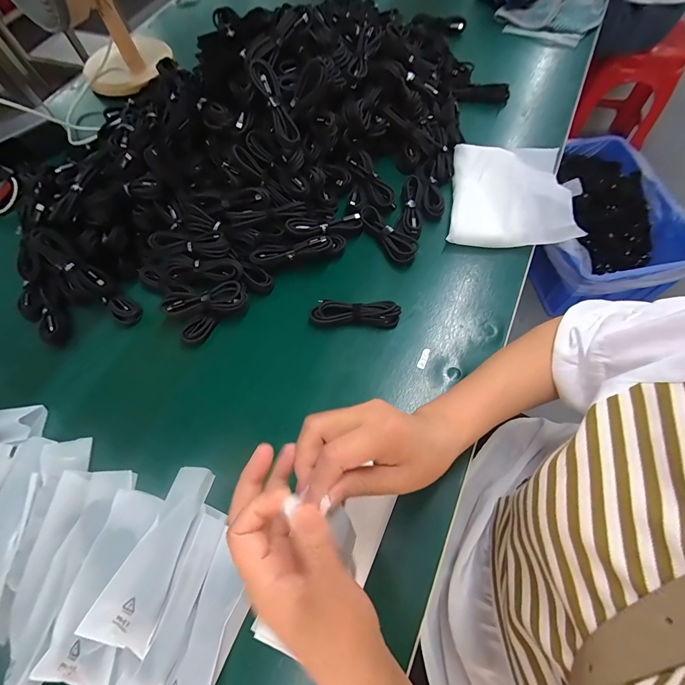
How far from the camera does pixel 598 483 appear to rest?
0.239 m

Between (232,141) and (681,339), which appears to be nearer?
(681,339)

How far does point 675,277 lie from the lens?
1.082 metres

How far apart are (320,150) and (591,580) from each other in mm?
584

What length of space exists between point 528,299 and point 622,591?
1279 mm

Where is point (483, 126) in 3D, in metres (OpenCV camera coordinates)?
(0.268, -0.412, 0.664)

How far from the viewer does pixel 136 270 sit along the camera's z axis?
0.518m

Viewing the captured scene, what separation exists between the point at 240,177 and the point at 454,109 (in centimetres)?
39.8

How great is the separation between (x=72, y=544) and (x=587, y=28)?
1.242m

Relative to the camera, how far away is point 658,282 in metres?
1.091

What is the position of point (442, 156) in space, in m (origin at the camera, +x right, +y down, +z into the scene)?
(0.160, -0.298, 0.556)

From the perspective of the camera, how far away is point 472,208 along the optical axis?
47.8 cm

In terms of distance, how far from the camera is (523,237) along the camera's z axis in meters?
0.480

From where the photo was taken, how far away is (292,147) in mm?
483

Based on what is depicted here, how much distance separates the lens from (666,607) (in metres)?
0.185

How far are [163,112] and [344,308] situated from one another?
1.557 feet

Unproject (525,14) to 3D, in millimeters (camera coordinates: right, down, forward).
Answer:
(388, -695, 739)

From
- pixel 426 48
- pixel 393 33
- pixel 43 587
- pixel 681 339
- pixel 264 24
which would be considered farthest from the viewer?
pixel 426 48

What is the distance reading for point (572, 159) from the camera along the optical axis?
53.58 inches

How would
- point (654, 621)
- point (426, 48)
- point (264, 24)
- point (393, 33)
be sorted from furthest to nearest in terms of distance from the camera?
1. point (426, 48)
2. point (393, 33)
3. point (264, 24)
4. point (654, 621)

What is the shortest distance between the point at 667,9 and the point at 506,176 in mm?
1240

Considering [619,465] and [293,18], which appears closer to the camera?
[619,465]
